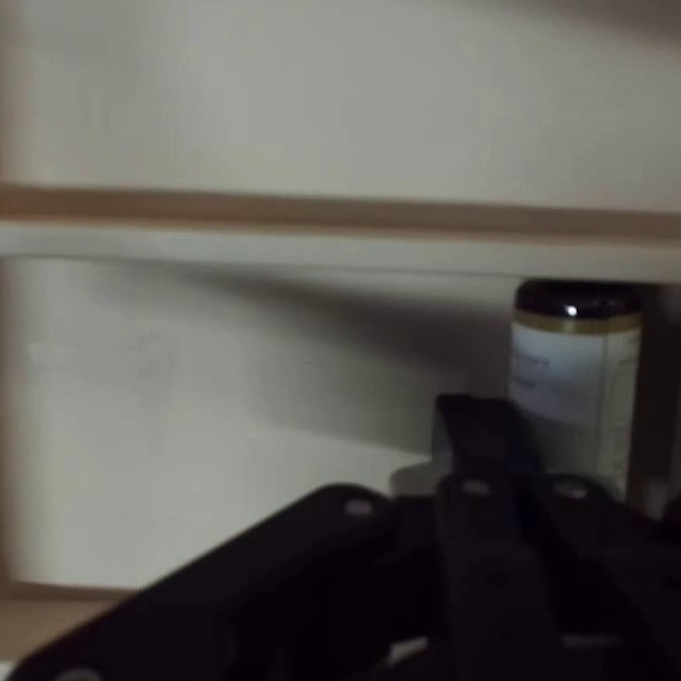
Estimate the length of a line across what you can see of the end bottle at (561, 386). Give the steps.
Actual size ≈ 2.4 cm
Edges: (508, 382), (636, 393)
Size in the image = √((636 - 508)² + (393 - 382)²) = 128 px
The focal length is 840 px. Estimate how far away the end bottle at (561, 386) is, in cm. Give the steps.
Distance = focal length · actual size / size in the image = 840 · 2.4 / 128 = 15.8 cm
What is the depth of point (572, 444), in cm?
15.9
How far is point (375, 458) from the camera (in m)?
0.188
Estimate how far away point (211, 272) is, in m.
0.176
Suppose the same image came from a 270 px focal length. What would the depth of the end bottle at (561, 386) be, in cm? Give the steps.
Distance = focal length · actual size / size in the image = 270 · 2.4 / 128 = 5.1 cm
